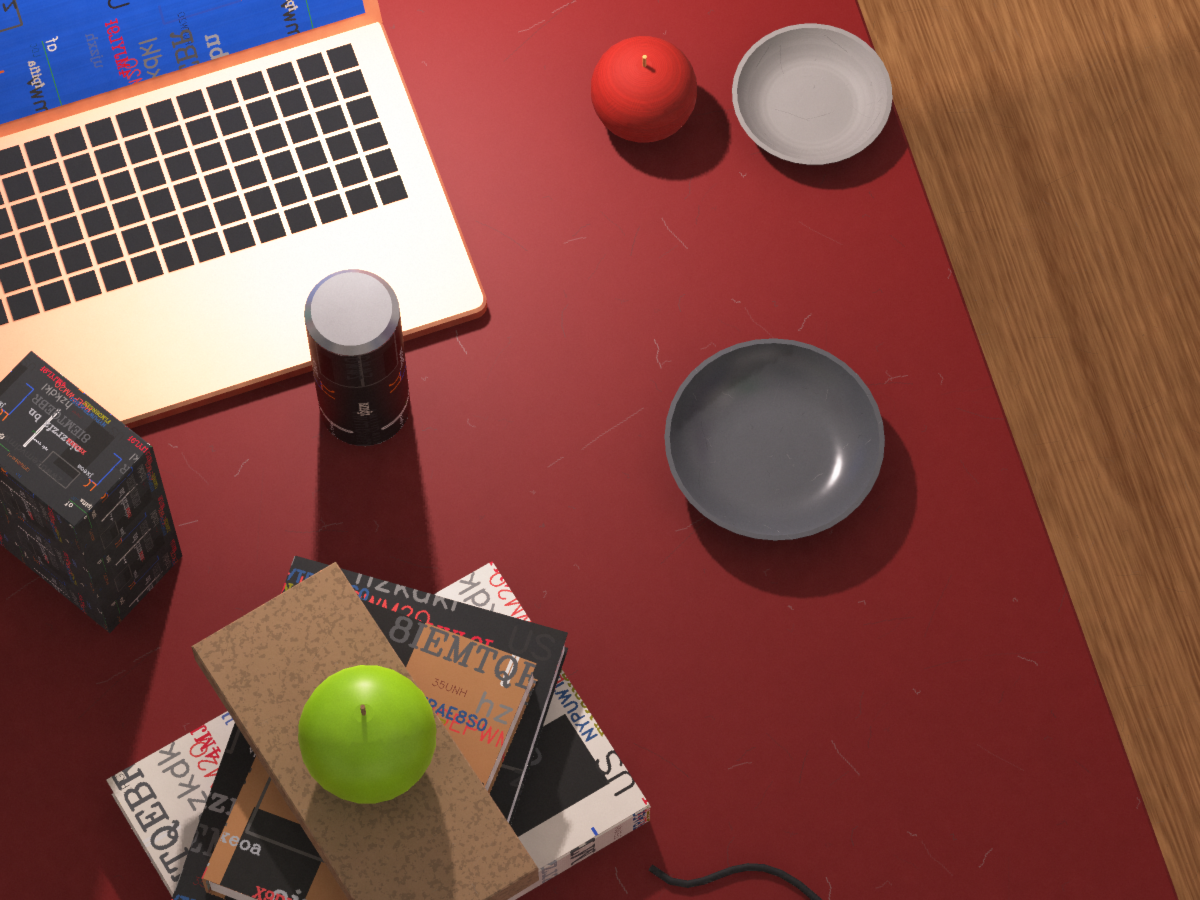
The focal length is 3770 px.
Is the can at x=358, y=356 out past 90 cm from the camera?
yes
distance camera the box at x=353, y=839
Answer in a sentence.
The camera sees the box at x=353, y=839 at a depth of 199 cm.
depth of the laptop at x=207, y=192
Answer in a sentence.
The distance from the camera to the laptop at x=207, y=192 is 224 cm.
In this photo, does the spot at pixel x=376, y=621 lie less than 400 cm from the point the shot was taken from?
yes
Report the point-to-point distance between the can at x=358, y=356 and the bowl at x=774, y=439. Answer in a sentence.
From the can at x=358, y=356 to the bowl at x=774, y=439 it is 27 cm.
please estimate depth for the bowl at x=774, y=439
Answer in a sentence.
The bowl at x=774, y=439 appears at a camera distance of 219 cm.
